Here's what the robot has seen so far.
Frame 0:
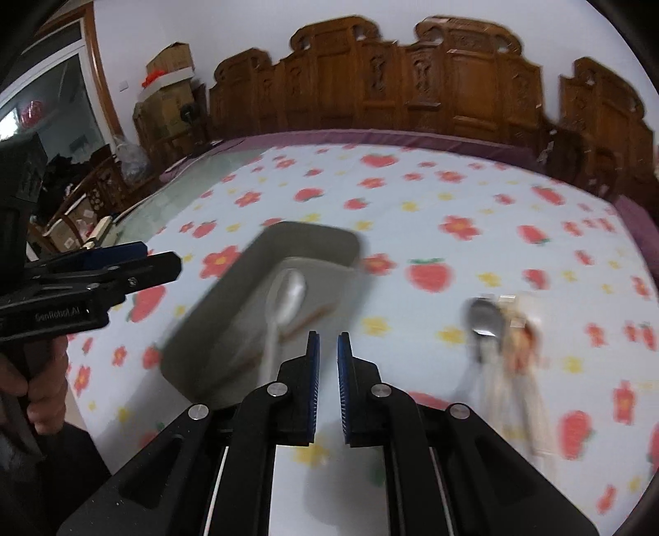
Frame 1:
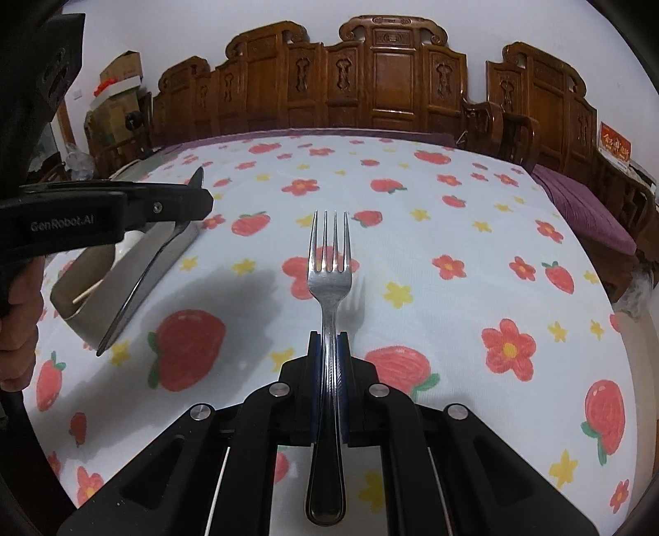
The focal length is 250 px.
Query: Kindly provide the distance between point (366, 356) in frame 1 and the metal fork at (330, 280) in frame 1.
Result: 63 mm
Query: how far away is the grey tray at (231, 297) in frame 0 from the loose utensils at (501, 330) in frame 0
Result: 265 mm
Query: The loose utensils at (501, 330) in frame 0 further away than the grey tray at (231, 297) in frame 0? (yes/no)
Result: No
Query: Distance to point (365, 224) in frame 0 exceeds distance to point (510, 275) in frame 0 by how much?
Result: 103 mm
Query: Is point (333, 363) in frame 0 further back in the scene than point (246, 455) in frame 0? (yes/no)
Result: Yes
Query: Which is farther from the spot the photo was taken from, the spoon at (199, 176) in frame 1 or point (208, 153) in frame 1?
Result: Point (208, 153) in frame 1
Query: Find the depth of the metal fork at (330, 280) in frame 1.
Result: 145 mm
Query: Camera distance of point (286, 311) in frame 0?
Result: 259 mm
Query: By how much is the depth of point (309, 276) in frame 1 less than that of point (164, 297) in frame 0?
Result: 165 mm
